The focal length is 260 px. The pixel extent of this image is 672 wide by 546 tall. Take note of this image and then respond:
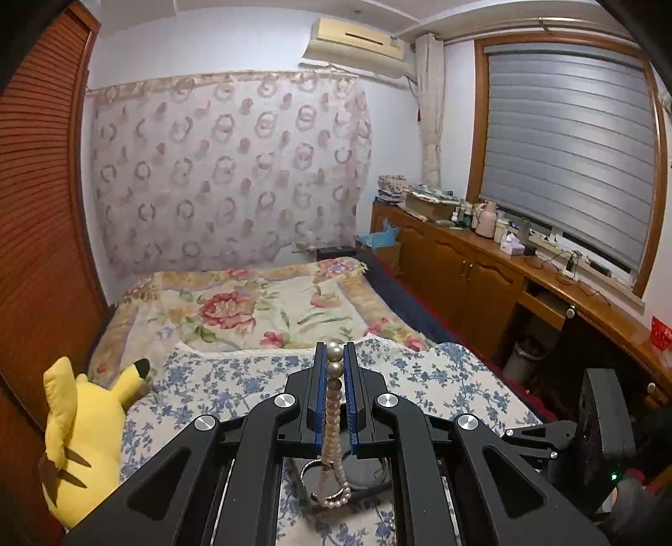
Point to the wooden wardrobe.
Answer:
(38, 210)

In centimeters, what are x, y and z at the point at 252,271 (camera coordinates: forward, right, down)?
(136.2, -45.4, -7.5)

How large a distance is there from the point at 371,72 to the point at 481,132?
3.522 ft

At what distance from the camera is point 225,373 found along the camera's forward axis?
0.670m

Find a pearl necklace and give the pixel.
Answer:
[334, 403]

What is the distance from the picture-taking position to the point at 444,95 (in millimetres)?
1651

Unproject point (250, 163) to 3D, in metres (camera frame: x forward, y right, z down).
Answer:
(1.717, -0.641, -0.919)

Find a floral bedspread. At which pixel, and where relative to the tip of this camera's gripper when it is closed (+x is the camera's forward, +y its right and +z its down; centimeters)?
[252,311], offset (93.7, -35.6, 7.5)

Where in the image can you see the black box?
(378, 483)

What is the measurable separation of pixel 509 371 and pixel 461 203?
50.36 inches

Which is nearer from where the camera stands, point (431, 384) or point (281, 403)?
point (281, 403)

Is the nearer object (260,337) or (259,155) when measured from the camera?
(260,337)

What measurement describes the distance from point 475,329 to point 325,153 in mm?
1707

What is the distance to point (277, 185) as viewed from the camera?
1.880 meters

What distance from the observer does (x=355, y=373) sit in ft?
0.326

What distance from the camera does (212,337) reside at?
2.910 ft

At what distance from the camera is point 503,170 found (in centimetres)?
147.2

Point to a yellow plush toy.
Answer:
[84, 429]

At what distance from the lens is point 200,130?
1.432 metres

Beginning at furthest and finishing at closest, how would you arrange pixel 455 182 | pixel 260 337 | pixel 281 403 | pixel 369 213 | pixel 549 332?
pixel 369 213
pixel 455 182
pixel 549 332
pixel 260 337
pixel 281 403

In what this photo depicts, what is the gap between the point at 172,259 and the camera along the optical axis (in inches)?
69.49

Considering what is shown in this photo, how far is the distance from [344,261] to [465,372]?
45.58 inches
